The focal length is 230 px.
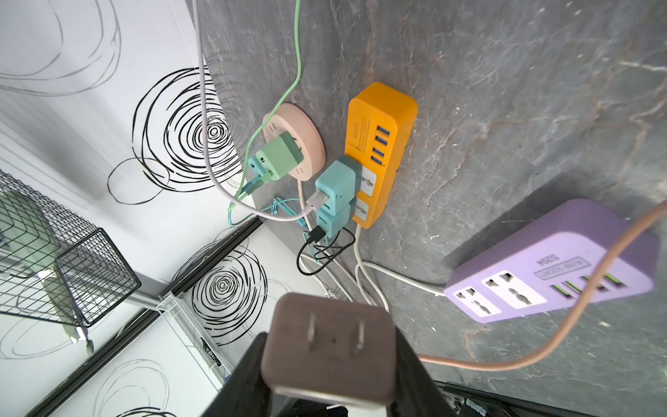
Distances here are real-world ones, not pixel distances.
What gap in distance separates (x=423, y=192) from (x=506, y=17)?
0.140 m

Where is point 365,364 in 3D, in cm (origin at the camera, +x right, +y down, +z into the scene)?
(1.2, 4.4, 6.9)

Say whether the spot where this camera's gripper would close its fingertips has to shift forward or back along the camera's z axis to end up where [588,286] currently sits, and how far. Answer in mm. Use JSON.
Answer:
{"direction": "forward", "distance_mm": 46}

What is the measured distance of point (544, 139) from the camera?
145 mm

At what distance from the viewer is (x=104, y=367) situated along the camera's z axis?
698 mm

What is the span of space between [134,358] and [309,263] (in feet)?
1.952

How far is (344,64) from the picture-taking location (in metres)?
0.213

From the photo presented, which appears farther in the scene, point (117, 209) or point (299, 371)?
point (117, 209)

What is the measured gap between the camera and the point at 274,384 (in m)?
0.069

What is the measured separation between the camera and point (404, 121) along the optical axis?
18.2 centimetres

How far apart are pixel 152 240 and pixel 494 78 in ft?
2.590

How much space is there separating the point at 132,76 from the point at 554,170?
22.04 inches

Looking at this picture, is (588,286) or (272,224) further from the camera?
(272,224)

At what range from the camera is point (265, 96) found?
34.2 cm

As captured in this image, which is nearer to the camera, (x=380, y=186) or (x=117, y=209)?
(x=380, y=186)

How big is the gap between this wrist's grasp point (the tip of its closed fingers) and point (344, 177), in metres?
0.149

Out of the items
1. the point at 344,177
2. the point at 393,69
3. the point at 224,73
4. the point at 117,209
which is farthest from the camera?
the point at 117,209

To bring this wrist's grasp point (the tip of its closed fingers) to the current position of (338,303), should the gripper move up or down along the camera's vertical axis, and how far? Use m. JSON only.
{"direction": "up", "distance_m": 0.021}

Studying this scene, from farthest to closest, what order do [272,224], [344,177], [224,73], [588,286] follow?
[272,224] > [224,73] > [344,177] > [588,286]

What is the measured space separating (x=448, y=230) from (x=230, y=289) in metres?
0.794

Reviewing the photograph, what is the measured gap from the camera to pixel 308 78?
258 mm

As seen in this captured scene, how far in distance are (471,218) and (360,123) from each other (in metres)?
0.132

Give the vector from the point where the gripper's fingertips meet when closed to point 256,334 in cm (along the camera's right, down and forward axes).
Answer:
(-23.1, 34.7, 68.3)

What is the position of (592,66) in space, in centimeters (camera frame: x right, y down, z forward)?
(13.1, -6.5, 11.5)

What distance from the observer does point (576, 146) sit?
0.136 meters

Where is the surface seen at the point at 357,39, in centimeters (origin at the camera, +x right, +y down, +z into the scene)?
(2.6, -12.8, 19.0)

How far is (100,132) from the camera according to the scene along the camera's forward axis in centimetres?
40.7
